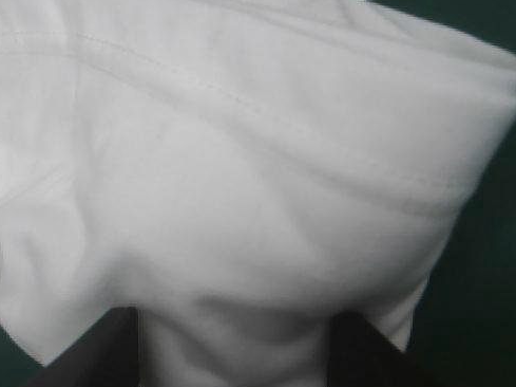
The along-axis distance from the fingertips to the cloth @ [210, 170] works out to 1.4 centimeters.
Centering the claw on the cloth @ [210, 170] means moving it 0.6 centimeters to the left and 3.9 centimeters up.
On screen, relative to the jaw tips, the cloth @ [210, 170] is higher.
